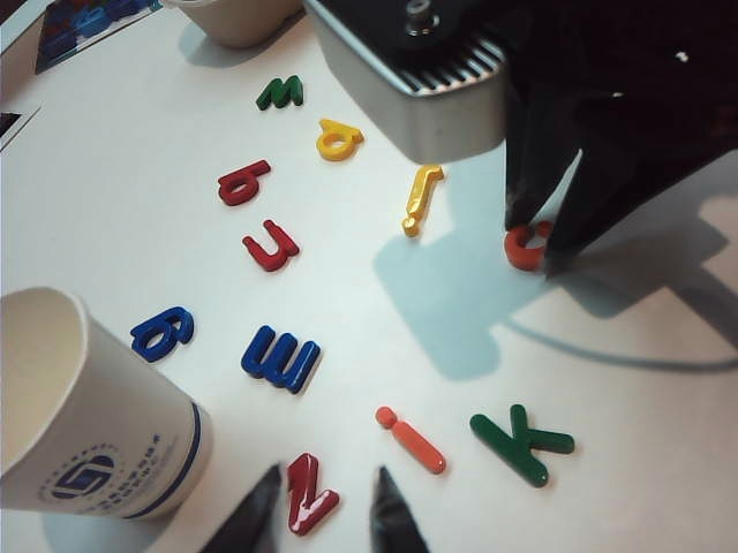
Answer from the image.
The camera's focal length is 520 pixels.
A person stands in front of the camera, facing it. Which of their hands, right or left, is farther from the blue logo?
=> left
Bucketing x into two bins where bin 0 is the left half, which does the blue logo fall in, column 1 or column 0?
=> column 0
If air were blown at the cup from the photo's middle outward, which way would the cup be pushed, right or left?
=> left
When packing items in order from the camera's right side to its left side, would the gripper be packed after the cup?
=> no
